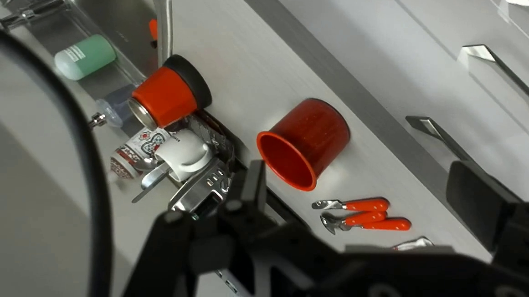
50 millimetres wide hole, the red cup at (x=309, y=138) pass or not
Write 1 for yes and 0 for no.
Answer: 0
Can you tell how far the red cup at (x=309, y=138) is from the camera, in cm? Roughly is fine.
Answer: 38 centimetres.
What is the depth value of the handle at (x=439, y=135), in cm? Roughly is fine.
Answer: 44 centimetres.
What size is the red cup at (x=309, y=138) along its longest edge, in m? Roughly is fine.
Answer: 0.12 metres.
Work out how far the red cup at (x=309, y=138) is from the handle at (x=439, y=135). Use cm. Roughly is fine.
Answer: 18 centimetres.
